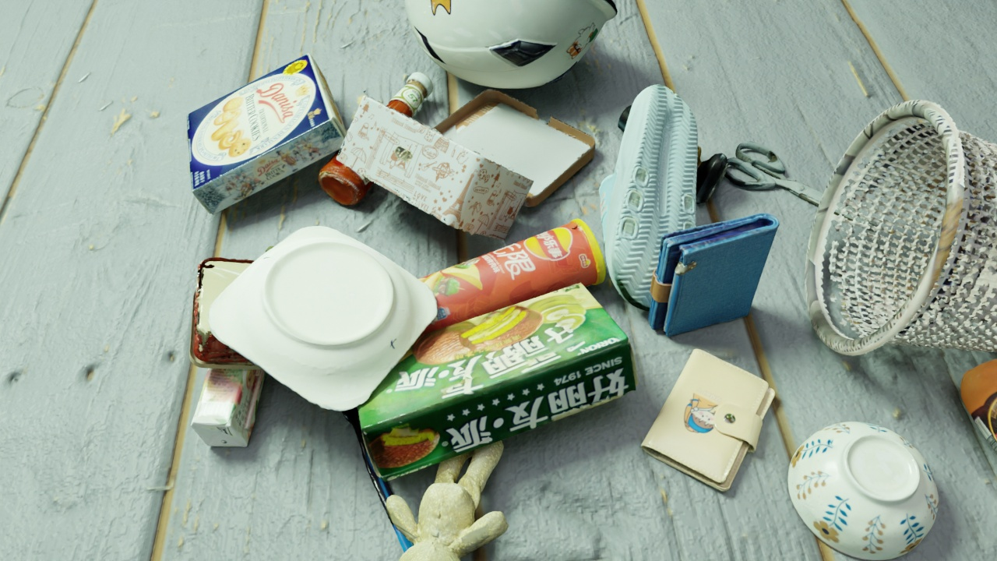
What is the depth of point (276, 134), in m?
0.84
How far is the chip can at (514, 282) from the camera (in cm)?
72.1
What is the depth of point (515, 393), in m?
0.61
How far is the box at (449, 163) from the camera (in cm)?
81.6
